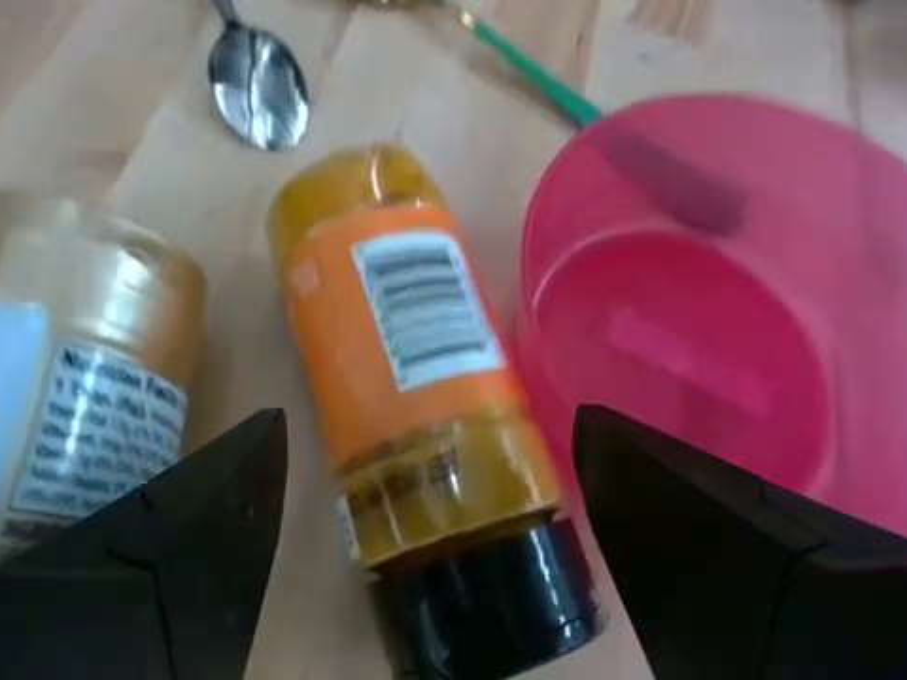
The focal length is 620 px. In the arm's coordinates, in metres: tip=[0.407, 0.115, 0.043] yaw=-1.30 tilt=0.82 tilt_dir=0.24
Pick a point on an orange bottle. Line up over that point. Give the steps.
Orange bottle: at (418, 369)
Going straight down, the gripper lands at: (443, 446)
Gap right in the image: about -0.004 m
Gap up in the image: about 0.015 m
Image right, in the arm's axes = (cos(yaw), sin(yaw)) = (cos(-1.30), sin(-1.30)) = (0.267, -0.964)
Image up, in the arm's axes = (-sin(yaw), cos(yaw)) = (0.964, 0.267)
Move = gap right * image right + gap up * image up = -0.004 * (0.267, -0.964) + 0.015 * (0.964, 0.267) = (0.013, 0.008) m
Target = tip + move = (0.407, 0.115) + (0.013, 0.008) = (0.420, 0.123) m
Length of the move = sqrt(0.013^2 + 0.008^2) = 0.015 m
Already lined up (within 0.02 m)? 0.015 < 0.02, so yes
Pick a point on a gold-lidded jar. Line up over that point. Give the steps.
Gold-lidded jar: at (33, 416)
Going straight down, the gripper lands at: (443, 446)
Gap right in the image: about -0.069 m
Gap up in the image: about 0.001 m
Image right, in the arm's axes = (cos(yaw), sin(yaw)) = (cos(-1.30), sin(-1.30)) = (0.267, -0.964)
Image up, in the arm's axes = (-sin(yaw), cos(yaw)) = (0.964, 0.267)
Move = gap right * image right + gap up * image up = -0.069 * (0.267, -0.964) + 0.001 * (0.964, 0.267) = (-0.017, 0.067) m
Target = tip + move = (0.407, 0.115) + (-0.017, 0.067) = (0.390, 0.182) m
Length of the move = sqrt((-0.017)^2 + 0.067^2) = 0.069 m
Already lined up (within 0.02 m)? 0.069 >= 0.02, so no
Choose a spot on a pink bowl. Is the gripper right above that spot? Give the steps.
Pink bowl: at (713, 323)
Going straight down, the gripper lands at: (443, 446)
Gap right in the image: about 0.088 m
Gap up in the image: about 0.052 m
Image right, in the arm's axes = (cos(yaw), sin(yaw)) = (cos(-1.30), sin(-1.30)) = (0.267, -0.964)
Image up, in the arm's axes = (-sin(yaw), cos(yaw)) = (0.964, 0.267)
Move = gap right * image right + gap up * image up = 0.088 * (0.267, -0.964) + 0.052 * (0.964, 0.267) = (0.074, -0.071) m
Target = tip + move = (0.407, 0.115) + (0.074, -0.071) = (0.481, 0.044) m
Length of the move = sqrt(0.074^2 + (-0.071)^2) = 0.103 m
Lined up (within 0.02 m)? 0.103 >= 0.02, so no
